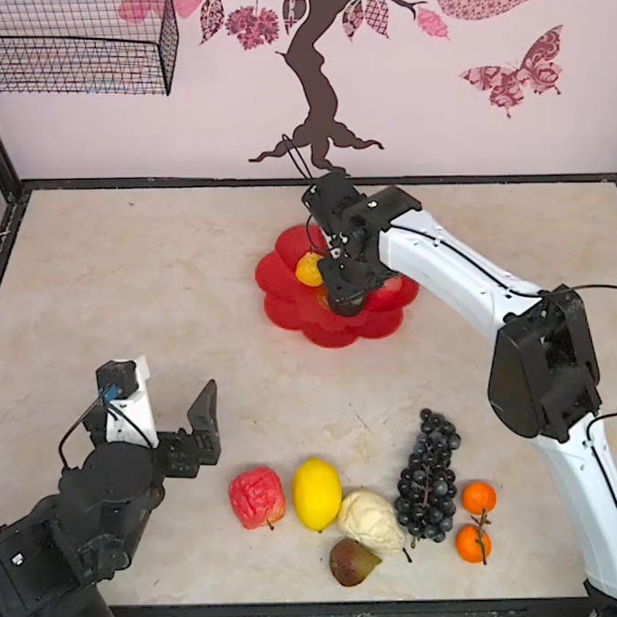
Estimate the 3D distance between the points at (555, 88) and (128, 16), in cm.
73.6
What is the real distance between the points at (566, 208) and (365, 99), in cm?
42.5
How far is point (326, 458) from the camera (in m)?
0.91
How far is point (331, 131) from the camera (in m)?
1.21
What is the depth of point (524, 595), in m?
0.79
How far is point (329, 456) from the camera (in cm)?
90.9
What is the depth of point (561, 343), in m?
0.65
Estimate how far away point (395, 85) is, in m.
1.14
